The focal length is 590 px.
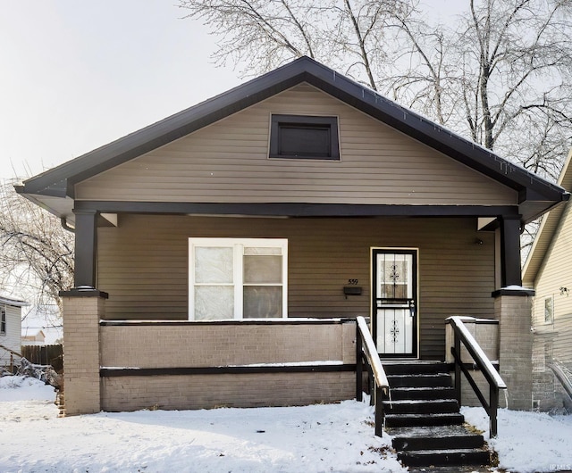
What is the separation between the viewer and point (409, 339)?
37.8 feet

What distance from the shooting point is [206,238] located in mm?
11273

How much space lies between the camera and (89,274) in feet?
30.9

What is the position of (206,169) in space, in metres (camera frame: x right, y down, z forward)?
(-1.32, -1.13, 9.95)

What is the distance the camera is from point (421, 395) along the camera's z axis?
9.12m

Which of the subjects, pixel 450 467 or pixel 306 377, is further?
pixel 306 377

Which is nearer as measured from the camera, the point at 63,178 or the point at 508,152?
the point at 63,178

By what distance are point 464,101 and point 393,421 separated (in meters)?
16.2

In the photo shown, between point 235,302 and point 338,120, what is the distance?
12.4 feet

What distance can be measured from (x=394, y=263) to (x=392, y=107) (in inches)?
127

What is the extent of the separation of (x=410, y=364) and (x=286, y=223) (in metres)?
3.61

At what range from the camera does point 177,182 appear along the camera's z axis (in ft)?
32.3

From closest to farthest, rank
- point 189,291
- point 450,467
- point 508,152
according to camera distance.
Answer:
point 450,467 < point 189,291 < point 508,152

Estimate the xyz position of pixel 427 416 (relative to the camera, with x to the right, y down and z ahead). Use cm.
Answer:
(203, 258, 851)

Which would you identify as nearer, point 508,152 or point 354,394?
point 354,394

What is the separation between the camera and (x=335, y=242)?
1163 cm

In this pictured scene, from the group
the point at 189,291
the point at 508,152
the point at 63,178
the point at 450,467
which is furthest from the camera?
the point at 508,152

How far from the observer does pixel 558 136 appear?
797 inches

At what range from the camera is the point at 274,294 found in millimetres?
11164

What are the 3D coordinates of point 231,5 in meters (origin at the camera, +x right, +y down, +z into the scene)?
(-1.93, -8.11, 20.86)

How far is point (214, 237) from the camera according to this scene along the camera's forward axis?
37.0ft

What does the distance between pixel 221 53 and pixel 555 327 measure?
13535 mm

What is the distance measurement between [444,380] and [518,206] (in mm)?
3241
